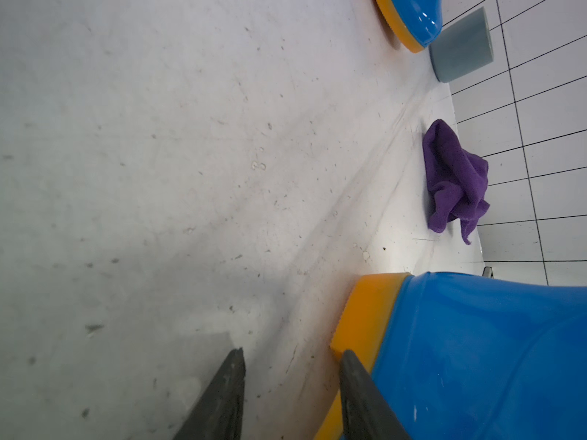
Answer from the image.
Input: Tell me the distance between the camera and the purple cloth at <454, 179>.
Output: 30.6 cm.
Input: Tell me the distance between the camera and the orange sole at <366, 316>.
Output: 13.0 cm.
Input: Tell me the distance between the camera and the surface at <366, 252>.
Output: 18.1 cm.
